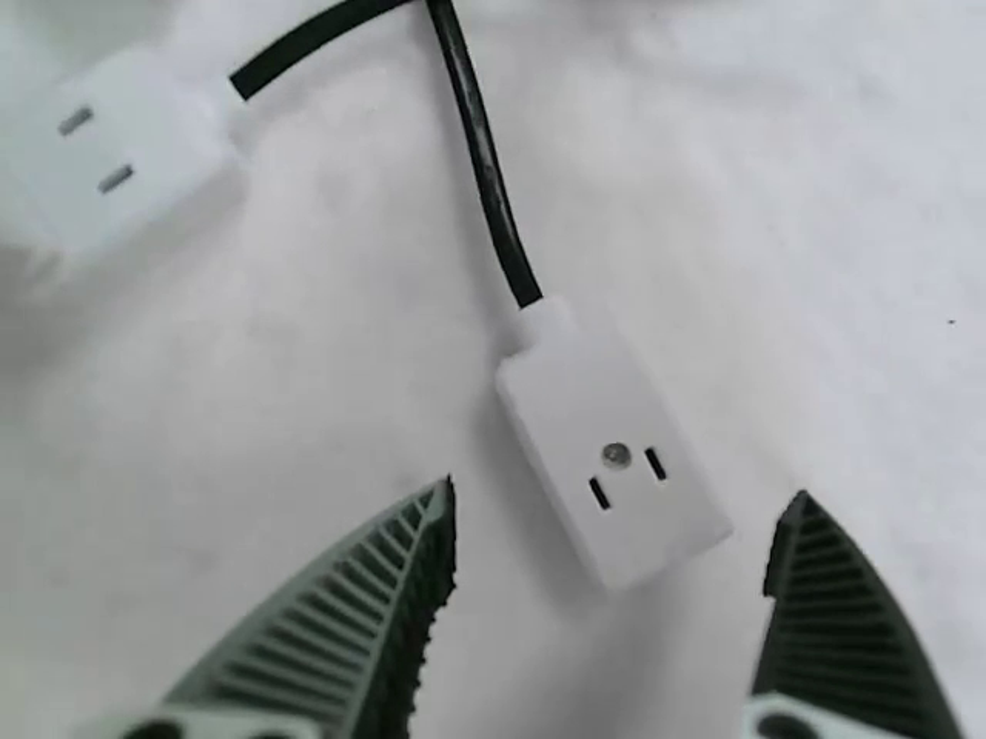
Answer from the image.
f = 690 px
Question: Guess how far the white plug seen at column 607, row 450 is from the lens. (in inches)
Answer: I'd estimate 5.3 inches.

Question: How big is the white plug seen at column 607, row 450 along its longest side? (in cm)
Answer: It's about 5.7 centimetres long.

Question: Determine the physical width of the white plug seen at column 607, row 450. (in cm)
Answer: 2.8 centimetres or so.

